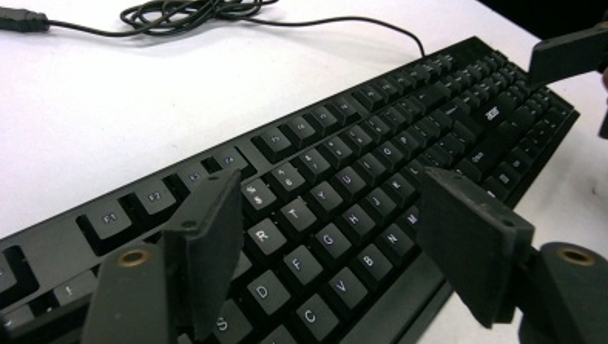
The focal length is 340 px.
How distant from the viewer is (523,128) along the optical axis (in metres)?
0.265

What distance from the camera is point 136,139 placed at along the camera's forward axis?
18.3cm

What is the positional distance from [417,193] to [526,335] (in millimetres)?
124

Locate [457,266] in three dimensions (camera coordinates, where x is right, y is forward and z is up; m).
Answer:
(0.040, 0.086, -0.024)

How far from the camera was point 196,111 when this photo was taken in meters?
0.207

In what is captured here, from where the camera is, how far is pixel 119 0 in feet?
0.838

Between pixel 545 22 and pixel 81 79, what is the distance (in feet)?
2.095

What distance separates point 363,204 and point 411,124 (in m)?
0.085

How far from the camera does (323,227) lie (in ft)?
0.528

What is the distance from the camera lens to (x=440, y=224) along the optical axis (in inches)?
3.67

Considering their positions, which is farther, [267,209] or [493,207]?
[267,209]

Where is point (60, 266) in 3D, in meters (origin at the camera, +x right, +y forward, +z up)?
(-0.087, 0.119, -0.034)

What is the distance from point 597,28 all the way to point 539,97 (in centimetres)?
12.4

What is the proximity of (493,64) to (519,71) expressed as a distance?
0.114ft

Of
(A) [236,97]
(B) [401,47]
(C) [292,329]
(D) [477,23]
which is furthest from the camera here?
(D) [477,23]

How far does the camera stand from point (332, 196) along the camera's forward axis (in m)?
0.167

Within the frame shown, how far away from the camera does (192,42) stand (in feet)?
0.810

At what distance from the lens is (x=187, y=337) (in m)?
0.096

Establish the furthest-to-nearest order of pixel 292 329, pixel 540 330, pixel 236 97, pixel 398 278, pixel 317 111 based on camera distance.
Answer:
1. pixel 236 97
2. pixel 317 111
3. pixel 398 278
4. pixel 292 329
5. pixel 540 330

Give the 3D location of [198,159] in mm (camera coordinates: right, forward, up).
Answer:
(-51, 161, 6)

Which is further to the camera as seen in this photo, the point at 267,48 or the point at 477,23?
the point at 477,23

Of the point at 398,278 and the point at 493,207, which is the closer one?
the point at 493,207

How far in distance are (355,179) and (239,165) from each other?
61 mm
